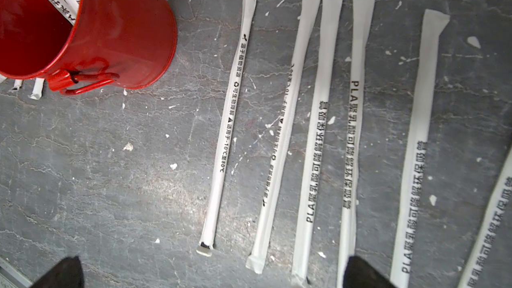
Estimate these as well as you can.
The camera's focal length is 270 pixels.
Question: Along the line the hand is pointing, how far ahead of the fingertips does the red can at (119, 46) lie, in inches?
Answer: 4.6in

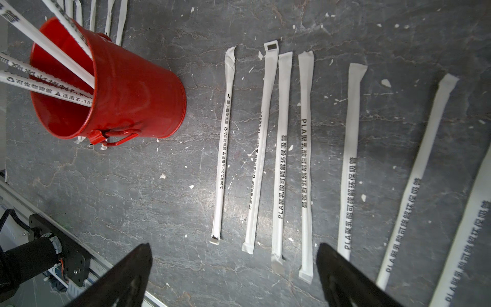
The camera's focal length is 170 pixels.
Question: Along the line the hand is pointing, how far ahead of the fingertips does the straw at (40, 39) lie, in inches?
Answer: 3.2in

